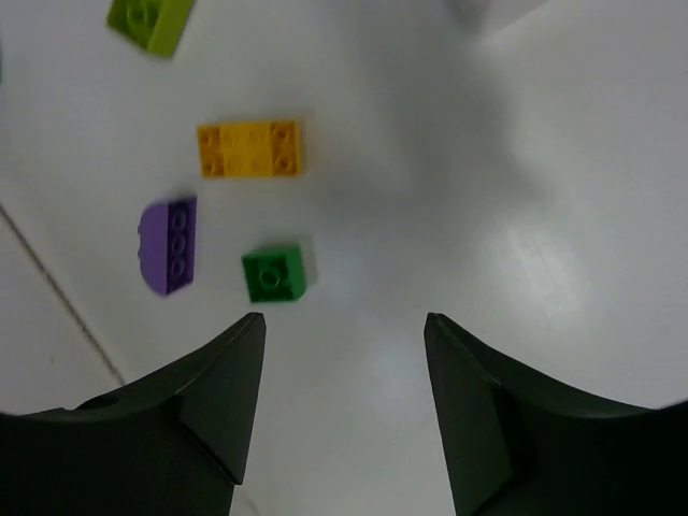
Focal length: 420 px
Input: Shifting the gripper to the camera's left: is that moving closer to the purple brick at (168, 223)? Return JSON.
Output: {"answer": "yes"}
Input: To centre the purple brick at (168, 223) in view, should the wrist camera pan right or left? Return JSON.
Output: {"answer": "left"}
